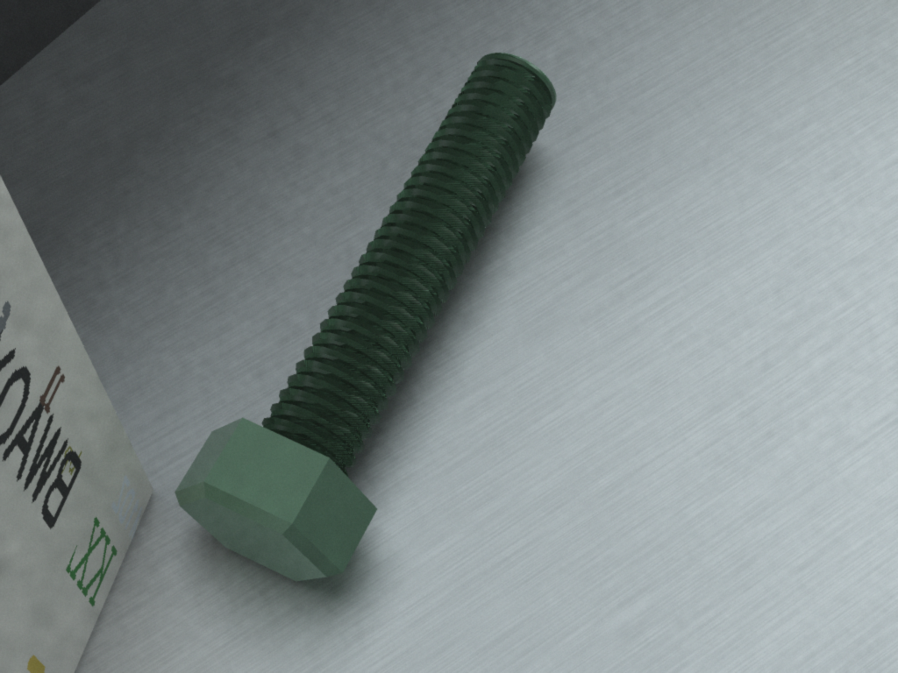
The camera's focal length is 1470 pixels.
- the bolt at column 367, row 341 z-depth: 11 inches
- the spot at pixel column 713, row 559 depth (from camera): 11 inches
- the spot at pixel column 102, row 523 z distance from camera: 11 inches
